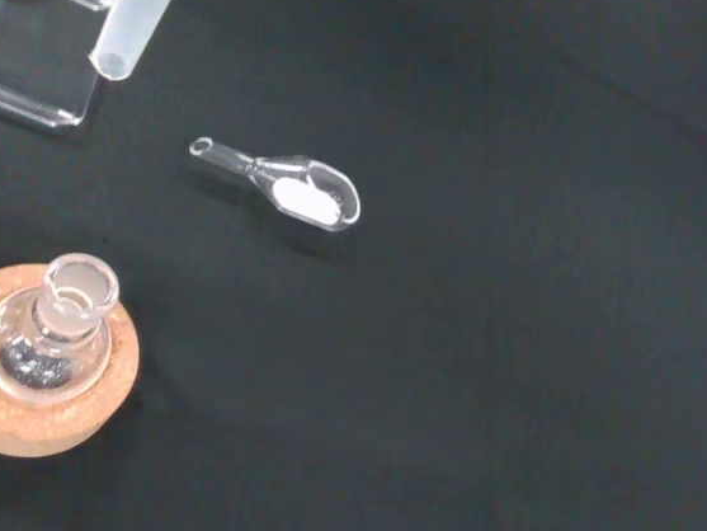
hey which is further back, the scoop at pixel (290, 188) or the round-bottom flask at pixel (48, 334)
scoop
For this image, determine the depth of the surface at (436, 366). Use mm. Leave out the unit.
468
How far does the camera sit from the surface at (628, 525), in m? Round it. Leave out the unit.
0.49
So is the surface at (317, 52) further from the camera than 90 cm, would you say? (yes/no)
no
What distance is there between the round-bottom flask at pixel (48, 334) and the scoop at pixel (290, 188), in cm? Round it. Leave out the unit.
19
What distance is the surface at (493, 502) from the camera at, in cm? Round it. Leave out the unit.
45
